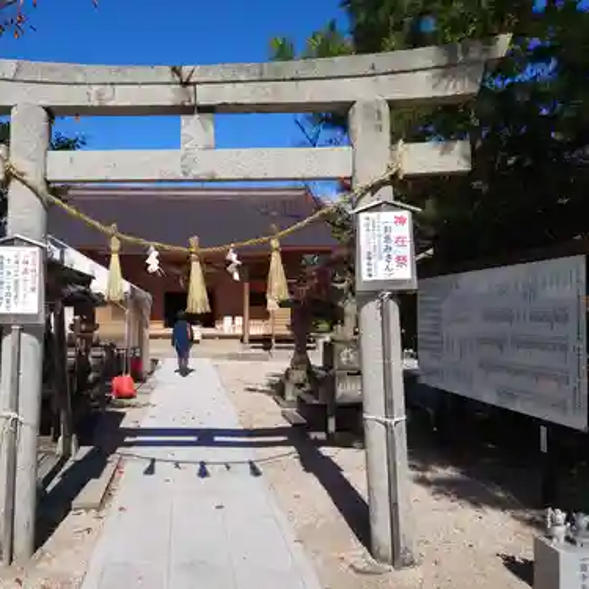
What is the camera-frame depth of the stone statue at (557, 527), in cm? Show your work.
Edge pixels: (556, 508), (555, 542)
Physical span across the line of sight ≈ 22.0 cm
Span in the image = √((556 - 555)² + (542 - 508)²) = 34 px
Focal length ≈ 650 px
Depth = focal length × physical span / span in the image = 650 × 22.0 / 34 = 420.6 cm
